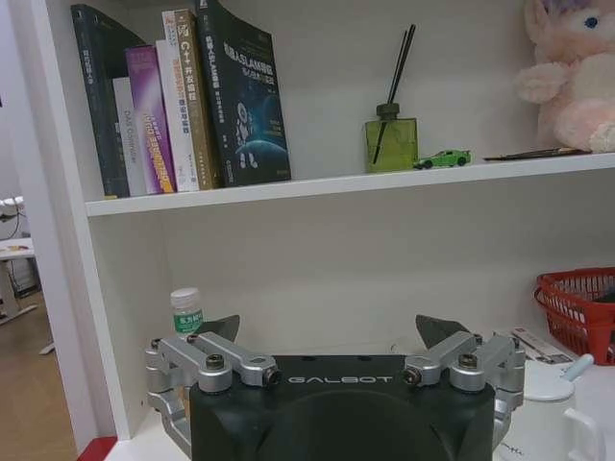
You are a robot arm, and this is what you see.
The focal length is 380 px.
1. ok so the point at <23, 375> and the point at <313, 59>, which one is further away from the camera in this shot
The point at <23, 375>.
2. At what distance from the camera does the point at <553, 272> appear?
29.2 inches.
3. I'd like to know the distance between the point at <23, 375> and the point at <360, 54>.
112.6 inches.
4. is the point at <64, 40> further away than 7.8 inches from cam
Yes.
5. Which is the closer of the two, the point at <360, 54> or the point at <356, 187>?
The point at <356, 187>.
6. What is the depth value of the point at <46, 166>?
28.0 inches.
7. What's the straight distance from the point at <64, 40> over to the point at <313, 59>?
14.9 inches.
